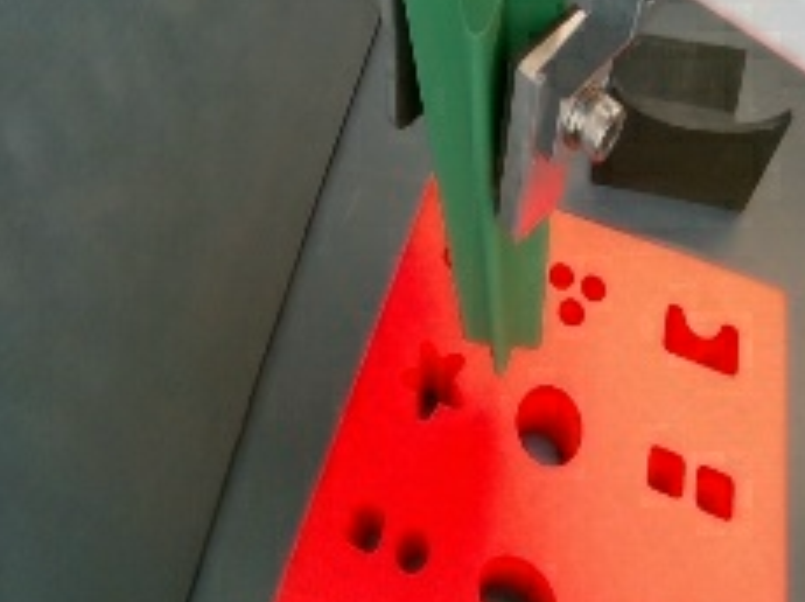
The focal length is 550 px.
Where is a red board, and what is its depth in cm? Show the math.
Pixel: (656, 386)
Opposite edges: (334, 446), (785, 446)
Size in pixels = 785 - 334 = 451 px
True size ~ 24.2 cm
Distance from the camera = focal length * true size / size in pixels = 550 * 24.2 / 451 = 29.5 cm
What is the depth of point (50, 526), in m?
0.263
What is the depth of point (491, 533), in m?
0.274
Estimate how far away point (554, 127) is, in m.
0.119
